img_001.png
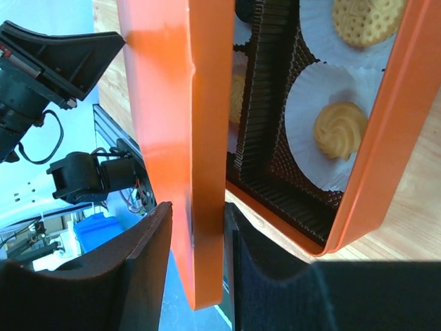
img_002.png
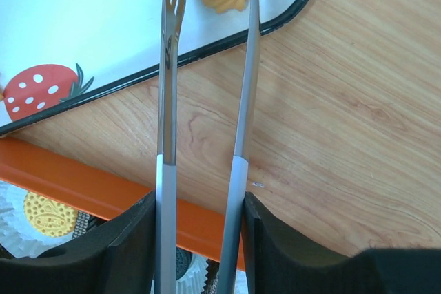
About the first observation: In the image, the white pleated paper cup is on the right.
